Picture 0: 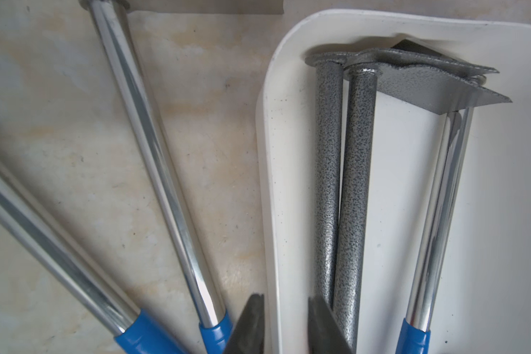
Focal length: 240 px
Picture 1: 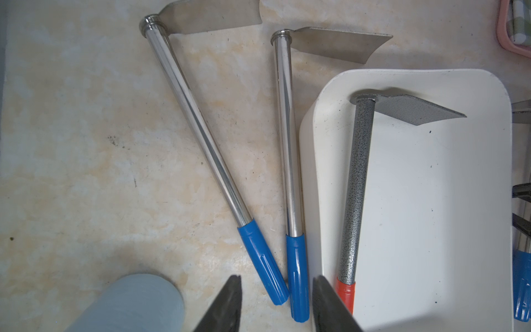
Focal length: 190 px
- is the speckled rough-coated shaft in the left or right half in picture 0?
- Right.
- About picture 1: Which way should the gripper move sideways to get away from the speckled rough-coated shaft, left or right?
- Left.
